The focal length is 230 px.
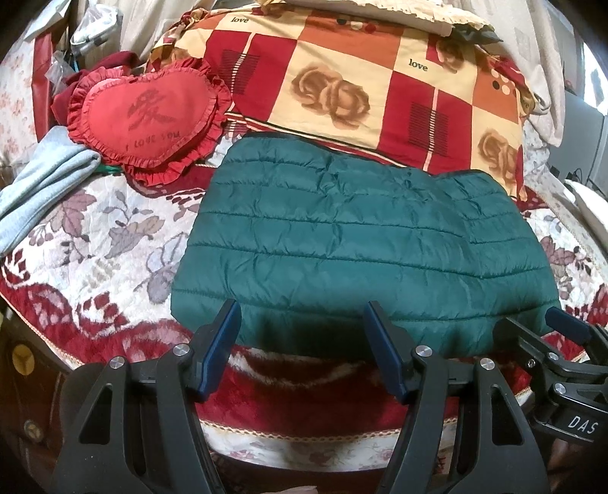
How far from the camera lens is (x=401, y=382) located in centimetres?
6.6

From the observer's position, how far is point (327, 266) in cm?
18.1

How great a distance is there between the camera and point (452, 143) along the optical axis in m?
0.488

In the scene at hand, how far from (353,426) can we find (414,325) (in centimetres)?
11.2

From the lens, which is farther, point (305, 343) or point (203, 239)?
point (203, 239)

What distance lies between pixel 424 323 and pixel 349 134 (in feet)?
1.563

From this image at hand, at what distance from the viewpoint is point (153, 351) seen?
0.193 m

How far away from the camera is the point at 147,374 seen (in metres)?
0.063

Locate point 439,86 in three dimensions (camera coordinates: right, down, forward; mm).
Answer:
(381, -449, 447)

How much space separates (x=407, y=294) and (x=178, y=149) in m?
0.549

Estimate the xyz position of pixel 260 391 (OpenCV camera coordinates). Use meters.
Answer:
(-0.037, 0.131, 0.185)

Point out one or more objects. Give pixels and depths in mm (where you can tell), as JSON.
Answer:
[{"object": "bed", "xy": [94, 244]}, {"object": "big checkered quilt", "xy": [342, 76], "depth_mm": 470}, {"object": "green puffer jacket", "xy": [360, 235], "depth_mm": 195}, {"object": "light blue garment", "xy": [37, 189]}, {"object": "red heart-shaped pillow", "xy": [148, 114], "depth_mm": 397}]

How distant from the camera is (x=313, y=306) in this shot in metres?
0.170

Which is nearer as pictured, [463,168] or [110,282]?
[110,282]

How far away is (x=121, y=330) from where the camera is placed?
0.207 m

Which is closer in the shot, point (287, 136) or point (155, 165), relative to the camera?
point (287, 136)

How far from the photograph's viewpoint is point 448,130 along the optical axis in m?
0.485

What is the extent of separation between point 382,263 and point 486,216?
195 millimetres
